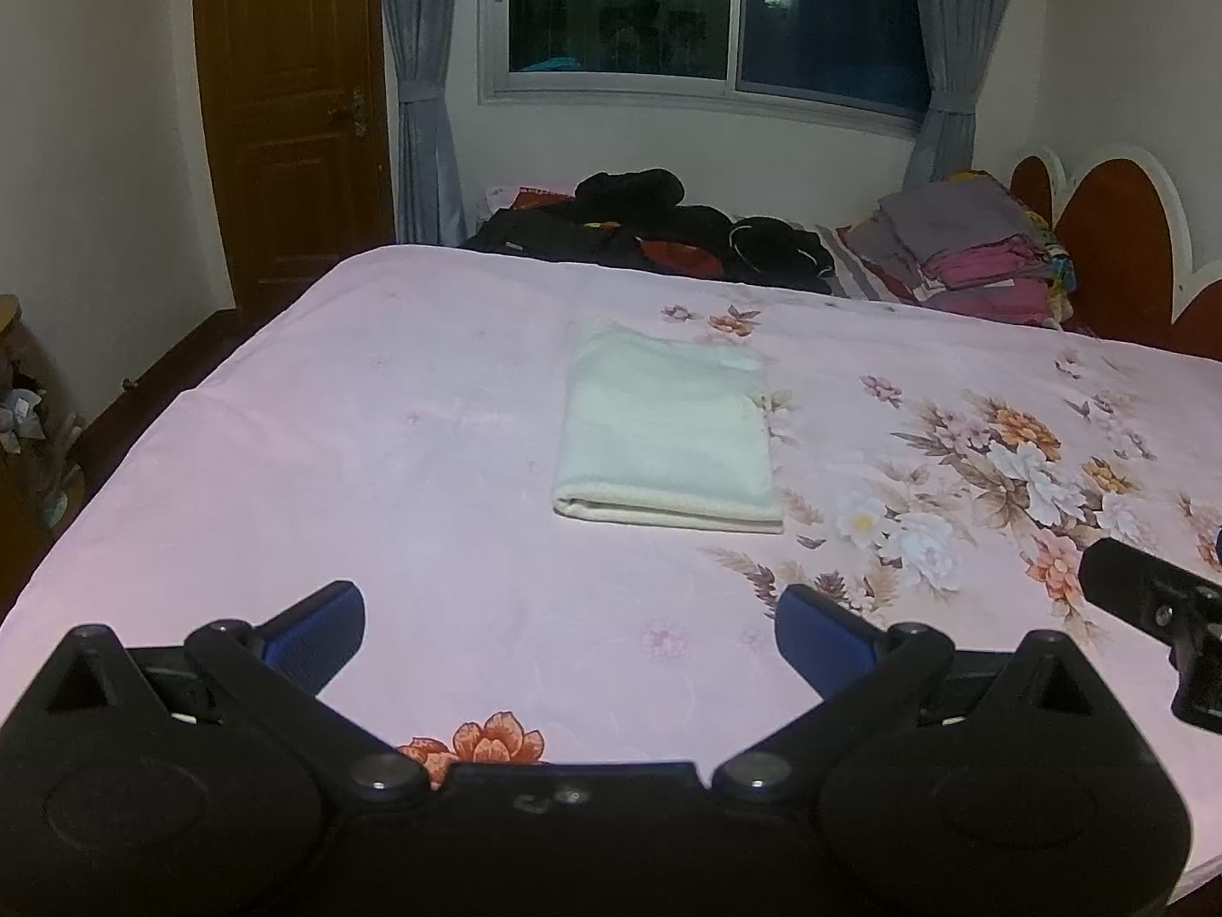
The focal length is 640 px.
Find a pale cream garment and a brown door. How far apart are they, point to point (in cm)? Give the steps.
Pale cream garment: pixel (667, 441), depth ≈ 54.2 cm
Brown door: pixel (290, 83), depth ≈ 200.3 cm
Gap across the image ≈ 182.0 cm
Depth gap = 200.3 - 54.2 = 146.1 cm
Total distance = √(gap across the image² + depth gap²) = √(182.0² + 146.1²) = 233.4 cm
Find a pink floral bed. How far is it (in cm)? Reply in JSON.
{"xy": [384, 406], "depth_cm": 60.0}
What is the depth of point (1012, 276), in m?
1.475
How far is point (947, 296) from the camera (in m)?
1.541
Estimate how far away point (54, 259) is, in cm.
153.8
